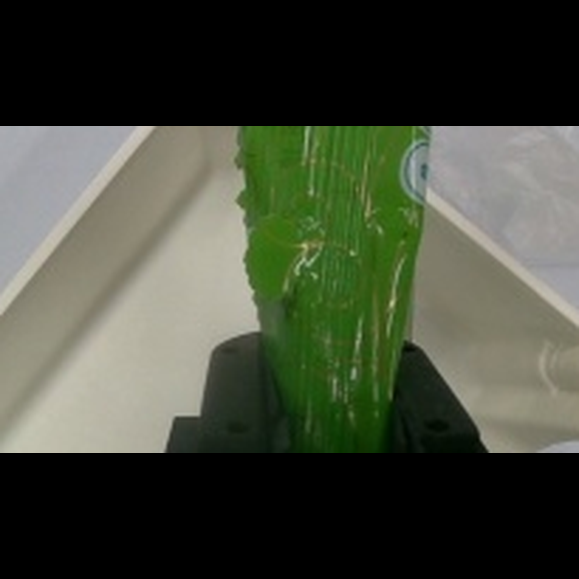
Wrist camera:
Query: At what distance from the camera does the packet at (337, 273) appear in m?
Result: 0.088
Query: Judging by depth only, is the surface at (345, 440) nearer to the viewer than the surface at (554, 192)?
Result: yes
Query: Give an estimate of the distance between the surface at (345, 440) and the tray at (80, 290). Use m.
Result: 0.192
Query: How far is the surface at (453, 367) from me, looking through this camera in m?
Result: 0.299
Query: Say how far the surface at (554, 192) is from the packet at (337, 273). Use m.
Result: 0.194
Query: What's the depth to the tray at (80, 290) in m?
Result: 0.251
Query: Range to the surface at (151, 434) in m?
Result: 0.277
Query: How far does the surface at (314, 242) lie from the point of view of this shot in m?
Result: 0.088
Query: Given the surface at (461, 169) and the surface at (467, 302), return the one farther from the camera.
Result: surface at (461, 169)
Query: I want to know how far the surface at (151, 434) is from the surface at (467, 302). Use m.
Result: 0.154
